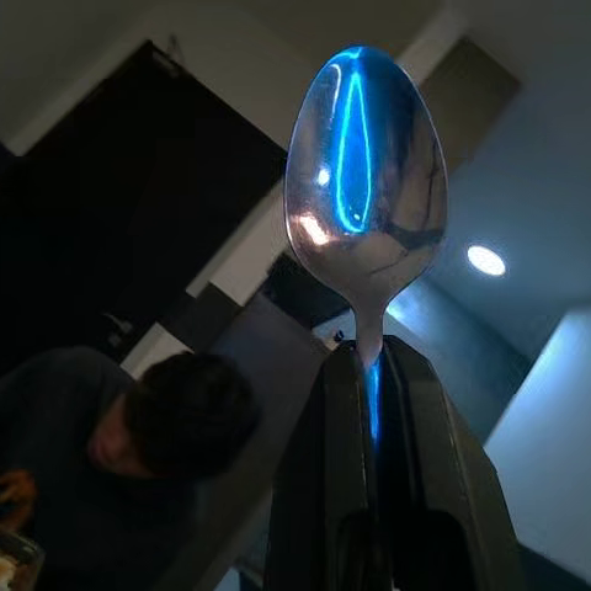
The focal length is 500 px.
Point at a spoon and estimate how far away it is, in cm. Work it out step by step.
Location: (365, 171)
Endpoints: (283, 206), (447, 206)
Size in pixels = 447 - 283 = 164 px
Physical size: about 4.1 cm
Distance = focal length * physical size / size in pixels = 500 * 4.1 / 164 = 12.5 cm
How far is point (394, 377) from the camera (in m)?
0.08
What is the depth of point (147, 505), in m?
0.88
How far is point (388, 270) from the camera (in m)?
0.12
